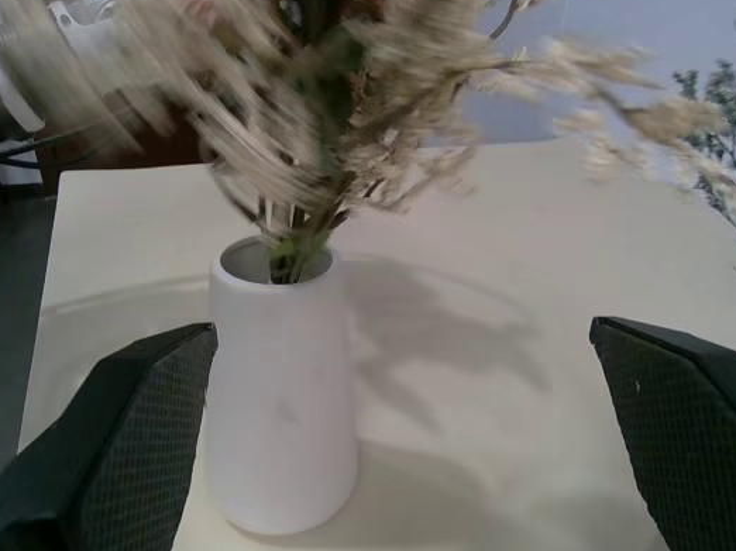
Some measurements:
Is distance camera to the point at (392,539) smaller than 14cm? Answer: no
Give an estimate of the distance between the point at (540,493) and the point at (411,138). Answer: It comes to 23.6cm.
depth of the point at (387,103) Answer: Looks like 15.5cm.
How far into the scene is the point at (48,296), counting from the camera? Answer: It's roughly 44.7cm from the lens.
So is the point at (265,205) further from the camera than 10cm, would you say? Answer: yes
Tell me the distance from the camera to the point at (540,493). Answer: Somewhere near 31.1cm.
